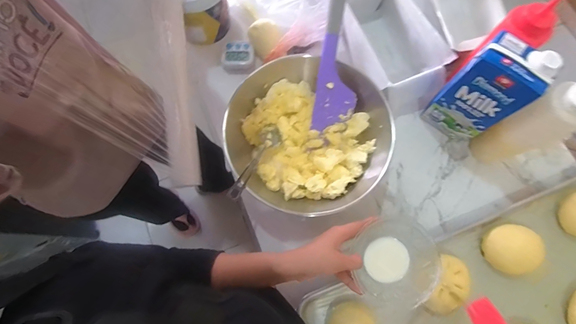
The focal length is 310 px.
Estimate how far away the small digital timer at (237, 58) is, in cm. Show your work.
Endpoints: (221, 56), (254, 56)
Physical size ≈ 6.7 cm
Size in the image = 254 - 221 = 33 px
Depth = focal length × physical size / size in the image = 310 × 6.7 / 33 = 62.9 cm
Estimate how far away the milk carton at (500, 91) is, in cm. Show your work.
Endpoints: (456, 138), (548, 50)
Physical size ≈ 20.2 cm
Size in the image = √((548 - 456)² + (138 - 50)²) = 127 px
Depth = focal length × physical size / size in the image = 310 × 20.2 / 127 = 49.3 cm
